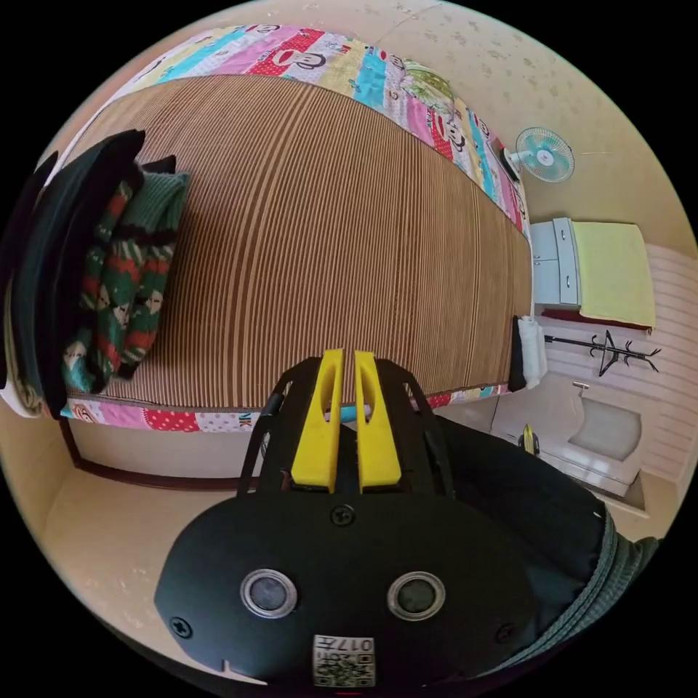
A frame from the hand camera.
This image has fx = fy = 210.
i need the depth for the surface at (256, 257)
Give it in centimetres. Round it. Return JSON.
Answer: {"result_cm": 33}
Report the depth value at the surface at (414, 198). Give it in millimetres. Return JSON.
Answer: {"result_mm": 462}
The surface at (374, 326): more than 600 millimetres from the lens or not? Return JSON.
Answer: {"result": false}
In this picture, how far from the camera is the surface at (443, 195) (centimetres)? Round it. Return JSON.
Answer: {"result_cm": 51}
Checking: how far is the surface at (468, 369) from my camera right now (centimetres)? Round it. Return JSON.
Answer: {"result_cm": 68}
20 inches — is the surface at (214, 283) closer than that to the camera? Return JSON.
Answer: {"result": true}
